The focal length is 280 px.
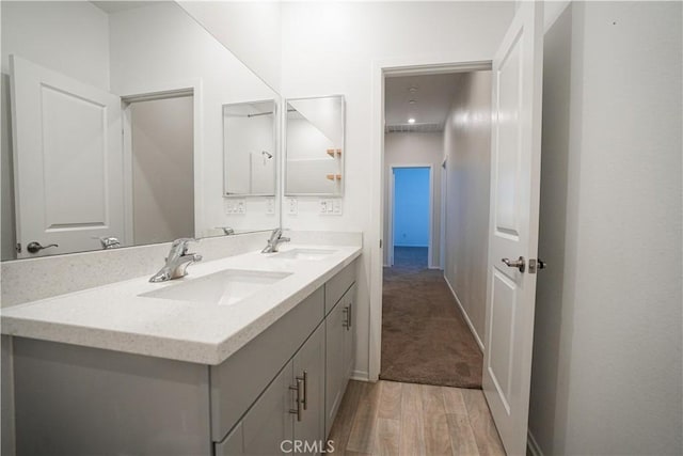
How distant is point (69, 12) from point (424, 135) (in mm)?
5516

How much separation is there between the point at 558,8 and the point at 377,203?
1.22 meters

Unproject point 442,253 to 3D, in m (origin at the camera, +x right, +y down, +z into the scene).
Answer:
(1.94, 0.49, 5.38)

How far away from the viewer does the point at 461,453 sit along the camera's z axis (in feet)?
4.26

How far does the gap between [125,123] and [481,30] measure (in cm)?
193

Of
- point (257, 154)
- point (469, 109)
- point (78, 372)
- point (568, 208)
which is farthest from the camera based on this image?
point (469, 109)

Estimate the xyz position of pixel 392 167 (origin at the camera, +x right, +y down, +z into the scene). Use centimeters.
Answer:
(103, -124, 568)

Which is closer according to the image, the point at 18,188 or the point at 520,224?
the point at 18,188

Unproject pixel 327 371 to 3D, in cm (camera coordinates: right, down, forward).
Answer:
(-6, 63, 123)

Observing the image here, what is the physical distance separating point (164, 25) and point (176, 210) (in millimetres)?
705

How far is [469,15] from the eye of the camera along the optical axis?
5.54 feet

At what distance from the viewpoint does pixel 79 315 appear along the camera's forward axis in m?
0.61

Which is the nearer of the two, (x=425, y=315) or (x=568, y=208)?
(x=568, y=208)

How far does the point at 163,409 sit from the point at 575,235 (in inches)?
52.6

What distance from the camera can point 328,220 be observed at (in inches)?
76.7

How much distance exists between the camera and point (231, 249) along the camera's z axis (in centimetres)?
148

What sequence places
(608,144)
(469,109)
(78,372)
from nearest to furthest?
(78,372), (608,144), (469,109)

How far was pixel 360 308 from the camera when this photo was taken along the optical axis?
74.5 inches

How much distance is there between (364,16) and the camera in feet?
5.96

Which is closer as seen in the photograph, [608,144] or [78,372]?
[78,372]

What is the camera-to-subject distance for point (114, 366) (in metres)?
0.57

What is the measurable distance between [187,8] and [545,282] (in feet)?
6.45

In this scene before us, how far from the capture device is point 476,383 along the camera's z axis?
183 cm
